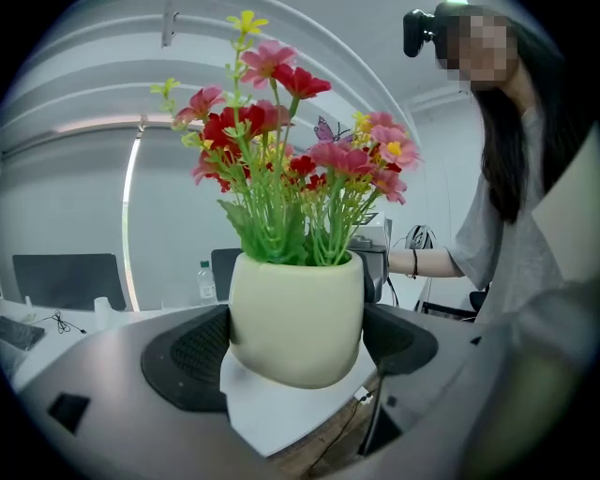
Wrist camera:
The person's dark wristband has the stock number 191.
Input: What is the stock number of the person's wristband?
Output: 191
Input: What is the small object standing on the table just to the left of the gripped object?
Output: It is a clear plastic bottle.
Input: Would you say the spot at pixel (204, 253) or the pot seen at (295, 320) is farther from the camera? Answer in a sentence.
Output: Between the spot at pixel (204, 253) and the pot seen at (295, 320), the more distant from the lens is the spot at pixel (204, 253).
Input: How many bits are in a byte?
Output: Eight bits.
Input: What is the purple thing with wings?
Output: It is a decorative butterfly.
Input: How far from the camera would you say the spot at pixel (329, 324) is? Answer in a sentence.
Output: The camera is separated from the spot at pixel (329, 324) by 0.061 meters.
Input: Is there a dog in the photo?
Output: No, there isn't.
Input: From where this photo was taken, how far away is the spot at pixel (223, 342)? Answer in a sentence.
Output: The estimated depth of the spot at pixel (223, 342) from the camera is 0.068 meters.
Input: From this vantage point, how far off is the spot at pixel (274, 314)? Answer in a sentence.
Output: The z-distance from the camera to the spot at pixel (274, 314) is 0.060 meters.
